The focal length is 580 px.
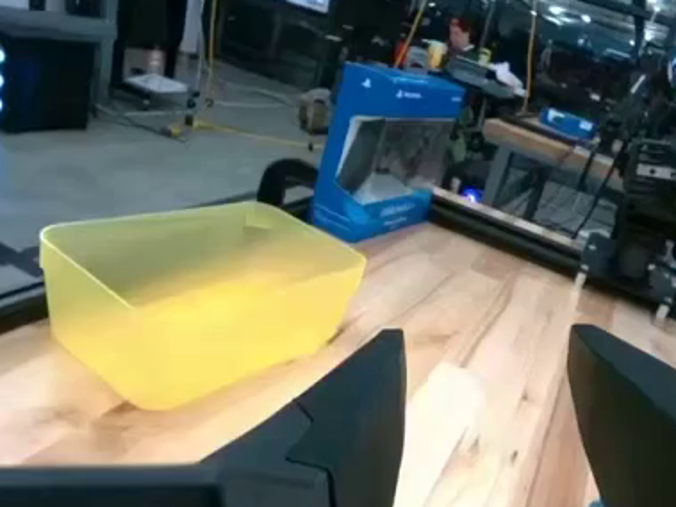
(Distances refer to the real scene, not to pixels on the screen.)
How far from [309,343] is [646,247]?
18.36 inches

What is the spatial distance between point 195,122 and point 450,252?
3.629 meters

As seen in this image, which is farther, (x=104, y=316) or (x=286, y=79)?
(x=286, y=79)

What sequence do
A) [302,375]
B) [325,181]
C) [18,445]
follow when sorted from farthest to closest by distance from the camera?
[325,181] → [302,375] → [18,445]

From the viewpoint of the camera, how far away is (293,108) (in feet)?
16.784

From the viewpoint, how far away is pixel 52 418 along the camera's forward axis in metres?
0.328

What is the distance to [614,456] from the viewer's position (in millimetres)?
80

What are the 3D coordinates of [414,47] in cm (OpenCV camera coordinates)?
(51.5, -137.4, 381.6)

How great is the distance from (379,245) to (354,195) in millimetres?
63

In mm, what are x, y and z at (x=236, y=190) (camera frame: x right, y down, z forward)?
(-515, -330, 3141)

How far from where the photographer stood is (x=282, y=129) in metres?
4.439

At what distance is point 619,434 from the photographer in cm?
7.7

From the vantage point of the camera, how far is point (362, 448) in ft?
0.223

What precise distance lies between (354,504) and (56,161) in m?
3.187

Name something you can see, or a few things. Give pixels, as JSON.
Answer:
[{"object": "yellow bin", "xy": [197, 297]}]

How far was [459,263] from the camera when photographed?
0.665m

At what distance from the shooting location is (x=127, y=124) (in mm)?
3738
